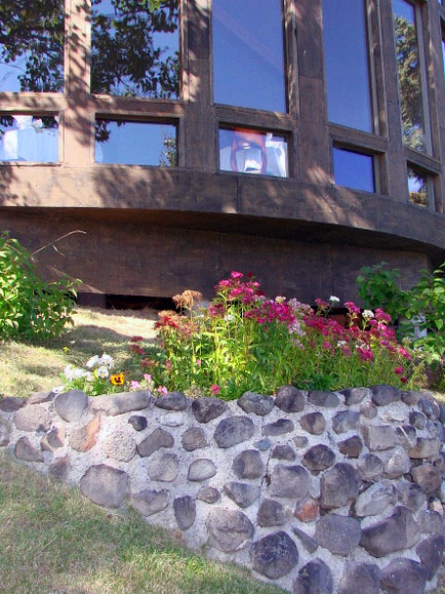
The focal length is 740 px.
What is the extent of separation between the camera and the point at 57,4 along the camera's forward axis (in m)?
9.80

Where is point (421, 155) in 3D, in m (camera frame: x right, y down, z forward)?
(3.14, -2.23, 11.64)

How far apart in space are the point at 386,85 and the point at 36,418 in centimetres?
809

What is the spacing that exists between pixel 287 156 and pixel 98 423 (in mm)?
5997

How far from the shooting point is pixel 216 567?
4513 millimetres

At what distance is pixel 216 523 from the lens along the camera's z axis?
4769mm

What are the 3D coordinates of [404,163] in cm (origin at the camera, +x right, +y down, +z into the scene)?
(274, -200, 1111)

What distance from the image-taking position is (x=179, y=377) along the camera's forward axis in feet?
18.5

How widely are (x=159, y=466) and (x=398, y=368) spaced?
236 centimetres

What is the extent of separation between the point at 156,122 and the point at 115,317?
2576 mm

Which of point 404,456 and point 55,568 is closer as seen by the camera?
point 55,568

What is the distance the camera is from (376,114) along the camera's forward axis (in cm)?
1106

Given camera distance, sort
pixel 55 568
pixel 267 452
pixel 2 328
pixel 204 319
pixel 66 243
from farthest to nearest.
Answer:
pixel 66 243, pixel 2 328, pixel 204 319, pixel 267 452, pixel 55 568

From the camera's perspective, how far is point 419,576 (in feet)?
16.3

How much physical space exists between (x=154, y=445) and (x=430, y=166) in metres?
8.34

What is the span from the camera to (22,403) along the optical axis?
17.8 feet

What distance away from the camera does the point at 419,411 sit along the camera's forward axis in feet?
19.0

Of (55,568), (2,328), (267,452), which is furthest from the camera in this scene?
(2,328)

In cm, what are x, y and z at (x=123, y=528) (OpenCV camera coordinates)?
(-61, 142, 455)

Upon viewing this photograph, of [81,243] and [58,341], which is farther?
[81,243]

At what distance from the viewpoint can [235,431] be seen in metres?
5.10

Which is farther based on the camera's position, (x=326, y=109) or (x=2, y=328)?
(x=326, y=109)

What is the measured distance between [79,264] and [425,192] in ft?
18.6
